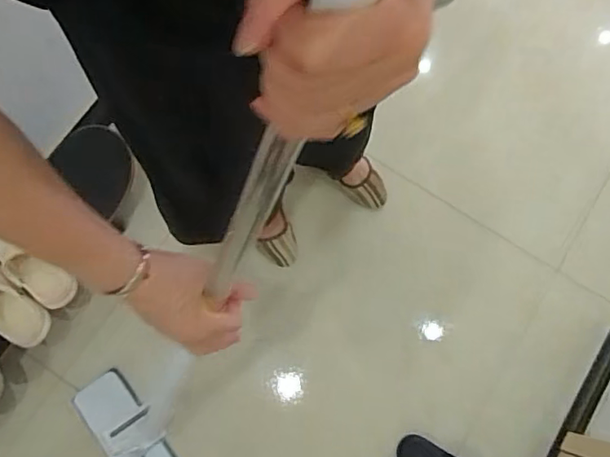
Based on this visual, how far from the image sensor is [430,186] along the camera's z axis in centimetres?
127.2

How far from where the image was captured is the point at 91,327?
1202mm

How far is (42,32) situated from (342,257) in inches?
28.35

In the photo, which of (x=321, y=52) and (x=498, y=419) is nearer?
(x=321, y=52)

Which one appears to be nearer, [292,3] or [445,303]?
[292,3]

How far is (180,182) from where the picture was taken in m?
0.853

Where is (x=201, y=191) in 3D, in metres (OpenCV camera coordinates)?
(-0.163, -0.059, 0.869)

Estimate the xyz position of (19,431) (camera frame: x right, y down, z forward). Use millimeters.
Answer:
(-583, 418, 1141)

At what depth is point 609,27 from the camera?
4.756 feet

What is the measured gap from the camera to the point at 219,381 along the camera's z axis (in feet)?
3.676

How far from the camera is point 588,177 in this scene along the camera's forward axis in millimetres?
1258

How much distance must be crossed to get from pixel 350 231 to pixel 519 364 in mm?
485

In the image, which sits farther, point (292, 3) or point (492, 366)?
point (492, 366)

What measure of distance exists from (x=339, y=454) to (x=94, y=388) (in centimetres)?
52.3

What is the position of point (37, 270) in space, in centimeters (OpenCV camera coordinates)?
(-51.0, 8.0, 106.4)

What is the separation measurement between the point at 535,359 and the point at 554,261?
23.1 centimetres

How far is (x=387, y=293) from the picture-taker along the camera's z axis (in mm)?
1222

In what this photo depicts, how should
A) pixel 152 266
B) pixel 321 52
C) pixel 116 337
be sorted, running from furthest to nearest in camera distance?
pixel 116 337, pixel 152 266, pixel 321 52

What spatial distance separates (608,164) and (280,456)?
3.330 feet

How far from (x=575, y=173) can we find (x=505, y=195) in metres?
0.178

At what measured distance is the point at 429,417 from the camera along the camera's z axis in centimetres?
115.1

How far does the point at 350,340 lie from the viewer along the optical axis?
3.885 feet

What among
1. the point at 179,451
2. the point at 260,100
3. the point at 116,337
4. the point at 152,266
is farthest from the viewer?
the point at 116,337
